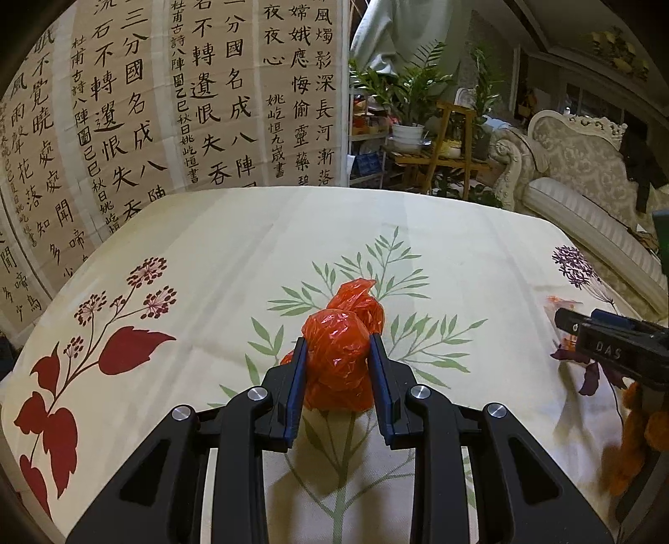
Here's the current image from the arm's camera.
### Distance from camera to the floral tablecloth near 234,251: does it exceed 50 centimeters? Yes or no?
no

### I want the depth gap: how far behind the crumpled red plastic bag near 341,352 is the wooden stand near 436,147, in cm? No need to be exact. Digits only.
88

### Can you tell how far the spot at pixel 122,209 is from the camera, in cm? No need to be exact. Digits only.
55

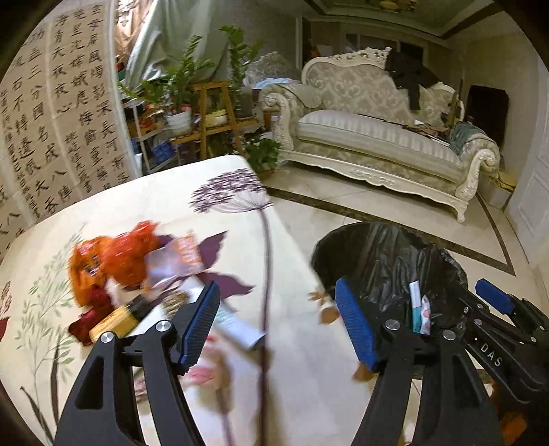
### Distance from camera to the table near 165,192: does it exceed 60 centimeters? Yes or no?
no

### I want the depth gap: how far behind the spot at pixel 420,237 is the spot at pixel 354,200, in cm? No need to be exact. Digits only.
104

### Can you tell how far the spot at pixel 227,188 is from the camera, in cm? No need to be exact. Digits only.
30

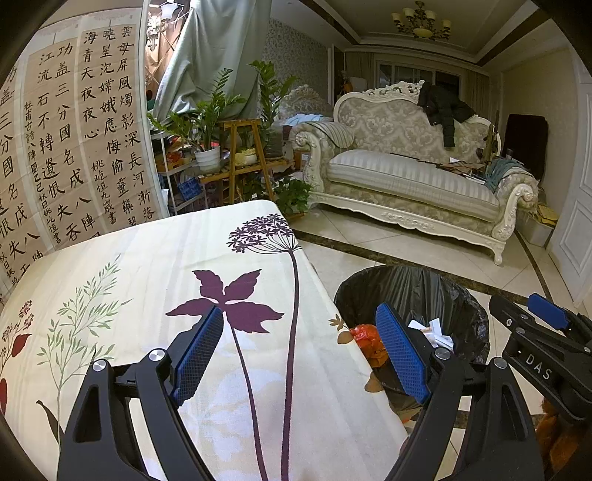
### Distance from camera to the spot at pixel 335,382: does it exceed 10 centimeters? Yes or no?
yes

### I want the depth gap: how far behind the floral tablecloth near 148,281 is the spot at pixel 482,239, in cm? No need to be exact. Digits only.
93

### Can you tell how far the spot at pixel 223,211 is from the camera, in cm? No need to be exact. Digits only.
45

